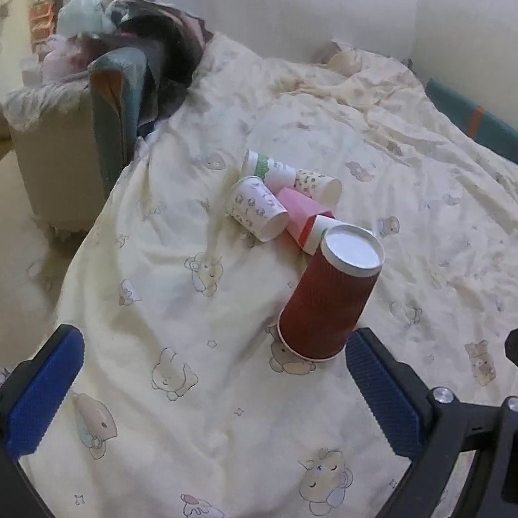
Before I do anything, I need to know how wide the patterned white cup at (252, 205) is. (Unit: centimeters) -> 5.9
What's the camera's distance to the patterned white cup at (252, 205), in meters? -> 0.399
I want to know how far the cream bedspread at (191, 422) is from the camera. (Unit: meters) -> 0.217
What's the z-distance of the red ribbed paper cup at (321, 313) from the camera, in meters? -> 0.265
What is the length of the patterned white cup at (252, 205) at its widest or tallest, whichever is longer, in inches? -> 3.6
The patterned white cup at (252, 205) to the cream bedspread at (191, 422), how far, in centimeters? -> 27.3
